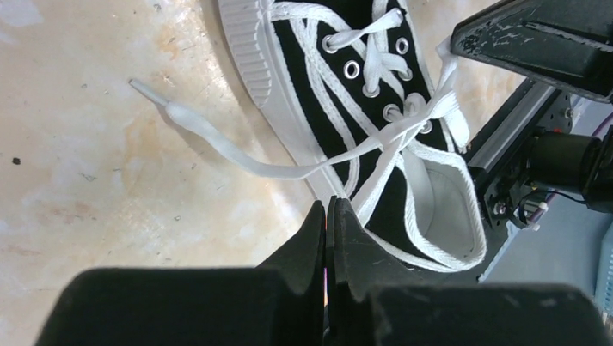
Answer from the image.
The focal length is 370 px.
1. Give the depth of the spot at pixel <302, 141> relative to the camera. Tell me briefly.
Depth: 0.198 m.
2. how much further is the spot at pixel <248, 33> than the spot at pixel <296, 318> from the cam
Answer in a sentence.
Depth difference is 0.128 m.
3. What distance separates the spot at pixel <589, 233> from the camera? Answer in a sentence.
Its depth is about 0.603 m.
